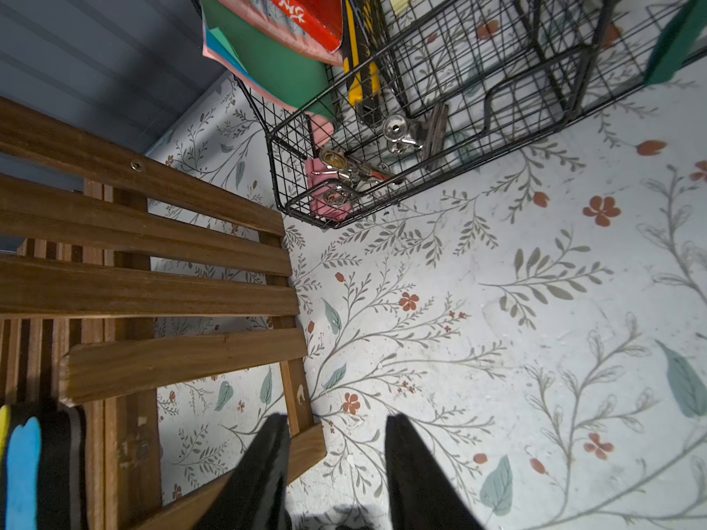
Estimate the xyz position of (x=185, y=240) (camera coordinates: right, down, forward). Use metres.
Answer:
(-0.112, -0.015, 0.192)

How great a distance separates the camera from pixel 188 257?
191 mm

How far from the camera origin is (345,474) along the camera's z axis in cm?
23.8

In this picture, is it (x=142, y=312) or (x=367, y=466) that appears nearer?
(x=142, y=312)

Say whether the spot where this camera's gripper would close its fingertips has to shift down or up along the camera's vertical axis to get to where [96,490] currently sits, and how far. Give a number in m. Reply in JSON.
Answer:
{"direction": "down", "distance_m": 0.050}

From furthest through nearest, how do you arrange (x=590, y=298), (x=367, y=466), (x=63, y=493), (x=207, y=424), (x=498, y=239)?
(x=207, y=424) > (x=367, y=466) > (x=498, y=239) > (x=590, y=298) > (x=63, y=493)

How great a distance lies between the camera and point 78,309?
0.131 metres

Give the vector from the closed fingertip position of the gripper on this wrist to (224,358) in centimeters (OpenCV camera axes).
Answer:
(-8.0, 0.8, 9.4)

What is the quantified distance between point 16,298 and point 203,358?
8.7 centimetres

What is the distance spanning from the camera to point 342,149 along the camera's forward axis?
274 millimetres

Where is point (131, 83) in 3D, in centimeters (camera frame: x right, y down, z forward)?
(-29.1, -22.1, 37.0)

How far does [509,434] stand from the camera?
193 millimetres

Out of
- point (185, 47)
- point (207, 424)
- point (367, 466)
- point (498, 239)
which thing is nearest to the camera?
point (498, 239)

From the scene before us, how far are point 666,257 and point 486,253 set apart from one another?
8.8cm

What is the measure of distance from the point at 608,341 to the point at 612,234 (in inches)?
2.28

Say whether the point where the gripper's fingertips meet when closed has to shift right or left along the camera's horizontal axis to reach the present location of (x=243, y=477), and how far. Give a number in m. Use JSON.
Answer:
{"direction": "left", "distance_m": 0.021}

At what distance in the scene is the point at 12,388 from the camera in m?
0.202

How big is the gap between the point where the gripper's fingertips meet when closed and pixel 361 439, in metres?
0.161

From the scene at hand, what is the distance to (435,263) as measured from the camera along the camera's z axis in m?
0.227

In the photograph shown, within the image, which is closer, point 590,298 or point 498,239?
point 590,298

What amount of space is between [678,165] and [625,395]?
0.121m

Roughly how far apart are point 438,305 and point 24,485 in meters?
0.243

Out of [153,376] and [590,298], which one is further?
[590,298]

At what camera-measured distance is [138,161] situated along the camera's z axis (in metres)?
0.179

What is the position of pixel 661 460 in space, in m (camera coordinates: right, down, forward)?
(0.157, 0.093, 0.163)

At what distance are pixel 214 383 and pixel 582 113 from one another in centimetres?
38.4

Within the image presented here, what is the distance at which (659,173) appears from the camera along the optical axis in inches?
6.90
